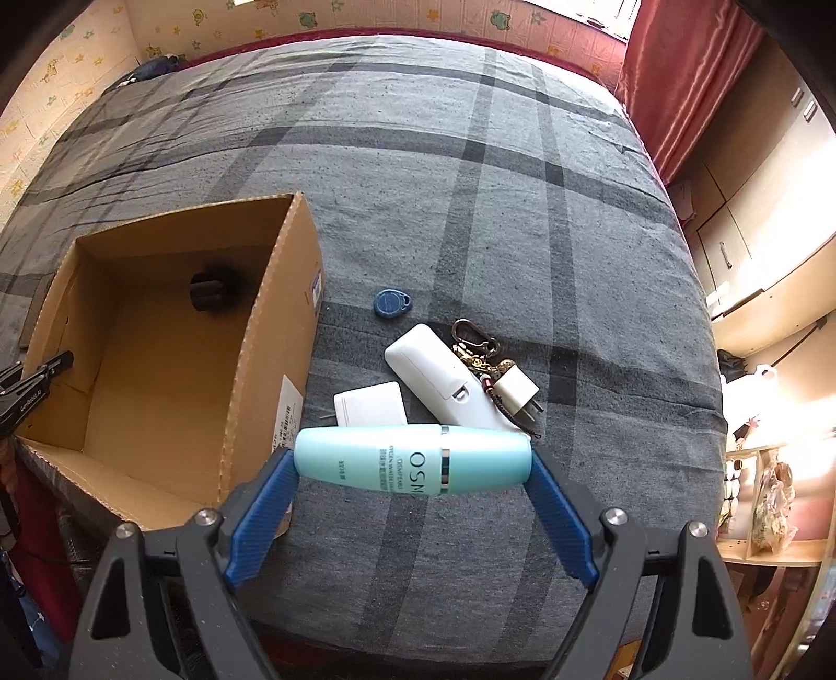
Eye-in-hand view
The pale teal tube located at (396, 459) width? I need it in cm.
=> I'd estimate 2.4 cm.
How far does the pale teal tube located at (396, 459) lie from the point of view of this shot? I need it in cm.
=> Maybe 10.5 cm.
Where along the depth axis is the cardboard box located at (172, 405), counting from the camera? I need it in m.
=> Maybe 0.241 m.
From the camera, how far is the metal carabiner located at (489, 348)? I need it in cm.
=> It's roughly 27.7 cm from the lens.
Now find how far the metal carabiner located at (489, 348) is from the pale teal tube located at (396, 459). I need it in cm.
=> It's about 19.2 cm.
